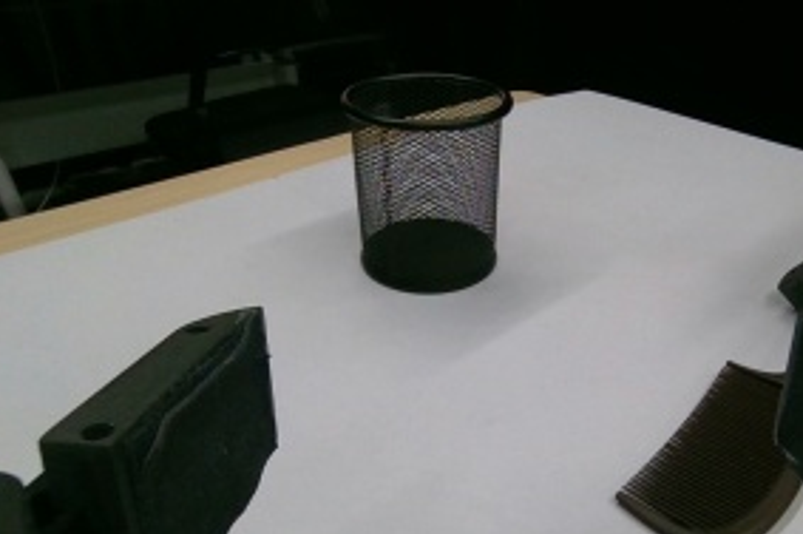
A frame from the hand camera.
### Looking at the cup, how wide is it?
75 millimetres.

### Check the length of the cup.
126 millimetres.

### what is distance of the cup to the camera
321 millimetres.

